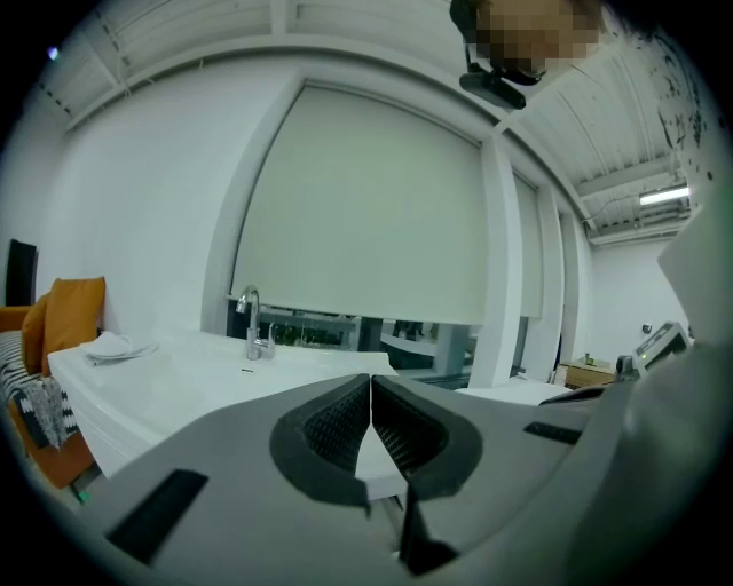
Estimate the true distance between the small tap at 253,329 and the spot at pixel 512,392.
1476 millimetres
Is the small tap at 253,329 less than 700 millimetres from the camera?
yes
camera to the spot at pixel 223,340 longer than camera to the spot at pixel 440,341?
no
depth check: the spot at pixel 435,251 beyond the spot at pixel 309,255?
yes
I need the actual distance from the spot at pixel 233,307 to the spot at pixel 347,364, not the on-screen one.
660 millimetres
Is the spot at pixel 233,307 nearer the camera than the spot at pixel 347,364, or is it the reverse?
the spot at pixel 347,364
